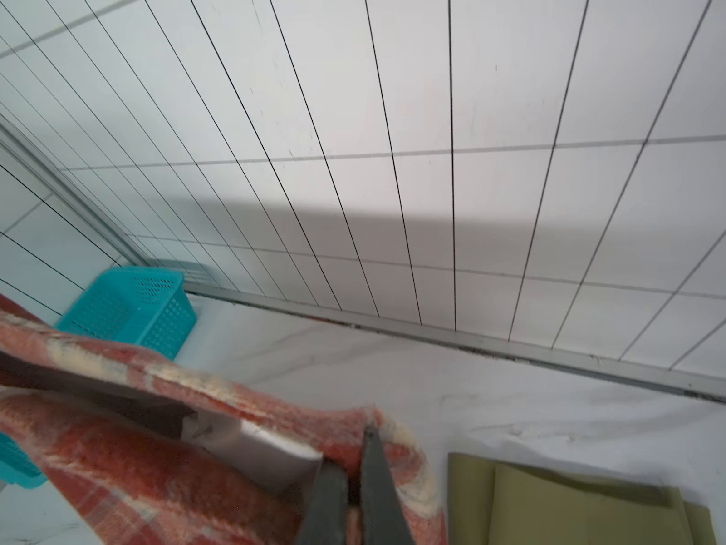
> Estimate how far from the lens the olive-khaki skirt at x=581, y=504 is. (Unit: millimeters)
320 millimeters
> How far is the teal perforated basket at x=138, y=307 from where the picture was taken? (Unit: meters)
0.696 meters
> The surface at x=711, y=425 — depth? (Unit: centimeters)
35.7 centimeters
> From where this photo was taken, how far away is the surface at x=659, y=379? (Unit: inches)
15.0 inches
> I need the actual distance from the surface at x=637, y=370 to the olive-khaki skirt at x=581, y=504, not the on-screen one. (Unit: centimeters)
17.7 centimeters
